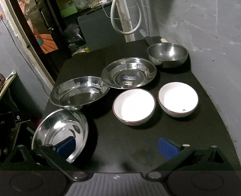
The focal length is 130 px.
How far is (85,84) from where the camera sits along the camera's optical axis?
359 mm

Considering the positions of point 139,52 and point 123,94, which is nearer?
point 123,94

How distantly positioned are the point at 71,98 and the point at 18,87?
95.4 centimetres

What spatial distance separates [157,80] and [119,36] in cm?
92.6

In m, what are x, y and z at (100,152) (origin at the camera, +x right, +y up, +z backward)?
(-0.037, -0.104, -0.231)

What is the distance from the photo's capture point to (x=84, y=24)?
3.216 ft

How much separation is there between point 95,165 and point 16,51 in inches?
38.91

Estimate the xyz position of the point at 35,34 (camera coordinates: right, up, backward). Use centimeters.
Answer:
(-109.4, 85.8, -126.5)

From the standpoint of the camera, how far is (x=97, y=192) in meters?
0.04

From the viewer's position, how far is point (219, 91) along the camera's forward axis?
0.21 m

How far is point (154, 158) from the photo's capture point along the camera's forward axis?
0.20 m

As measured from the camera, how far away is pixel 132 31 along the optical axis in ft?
2.15

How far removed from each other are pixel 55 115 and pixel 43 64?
81.3cm

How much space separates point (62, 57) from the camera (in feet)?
5.00

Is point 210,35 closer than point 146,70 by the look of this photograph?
Yes

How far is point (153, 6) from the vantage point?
0.45m

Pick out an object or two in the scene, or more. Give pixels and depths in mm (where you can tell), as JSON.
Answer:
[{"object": "flatter steel plate", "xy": [129, 72], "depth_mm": 375}, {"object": "grey wall", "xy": [219, 38]}, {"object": "steel bowl", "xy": [167, 55], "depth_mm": 363}]

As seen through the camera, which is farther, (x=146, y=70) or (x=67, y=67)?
(x=67, y=67)
